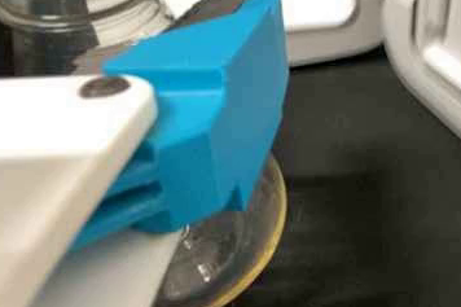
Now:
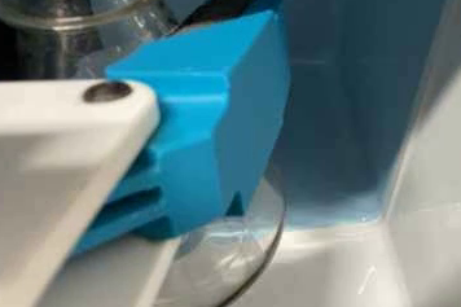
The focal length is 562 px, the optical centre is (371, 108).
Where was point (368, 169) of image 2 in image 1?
out of view
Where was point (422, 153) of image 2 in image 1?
out of view
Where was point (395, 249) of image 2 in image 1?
out of view
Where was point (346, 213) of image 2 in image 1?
out of view
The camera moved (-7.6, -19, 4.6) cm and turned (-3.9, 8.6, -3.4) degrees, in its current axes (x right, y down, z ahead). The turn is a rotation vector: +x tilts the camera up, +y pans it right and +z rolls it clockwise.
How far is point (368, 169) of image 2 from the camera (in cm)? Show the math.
Match in image 1: out of view, so can't triangulate
Depth ≈ 31.0 cm
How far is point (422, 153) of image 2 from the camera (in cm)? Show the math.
Match in image 1: out of view, so can't triangulate
Depth ≈ 23.7 cm
